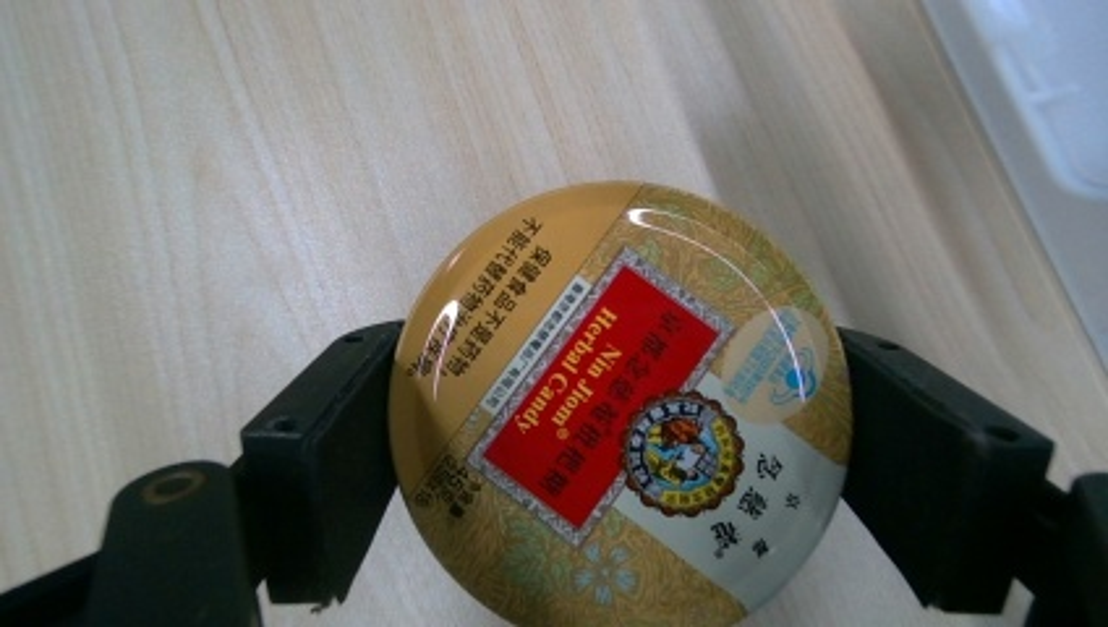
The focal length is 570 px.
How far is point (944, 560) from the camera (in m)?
0.065
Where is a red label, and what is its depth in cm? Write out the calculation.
Pixel: (628, 359)
Opposite edges: (531, 491), (671, 299)
Apparent size = sqrt((671 - 531)^2 + (491 - 299)^2) = 238 px
True size ≈ 3.1 cm
Depth = focal length * true size / apparent size = 570 * 3.1 / 238 = 7.4 cm
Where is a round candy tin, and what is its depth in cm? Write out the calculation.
Pixel: (620, 408)
Opposite edges: (393, 403), (847, 403)
Apparent size = 847 - 393 = 454 px
True size ≈ 5.9 cm
Depth = focal length * true size / apparent size = 570 * 5.9 / 454 = 7.4 cm
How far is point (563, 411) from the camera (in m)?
0.073
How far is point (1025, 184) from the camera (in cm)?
12.7
